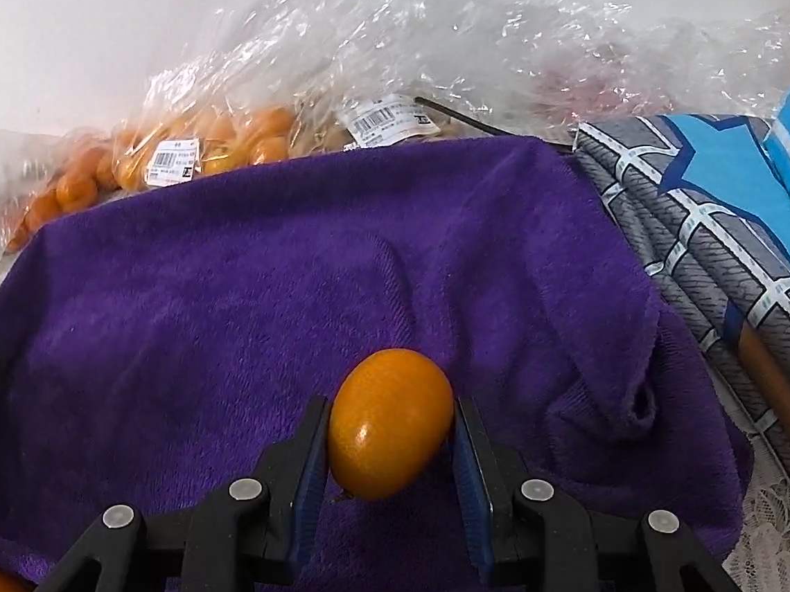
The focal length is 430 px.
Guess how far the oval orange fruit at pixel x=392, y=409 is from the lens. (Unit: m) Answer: Close to 0.105 m.
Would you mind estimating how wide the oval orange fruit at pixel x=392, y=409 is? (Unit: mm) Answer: Roughly 31 mm.
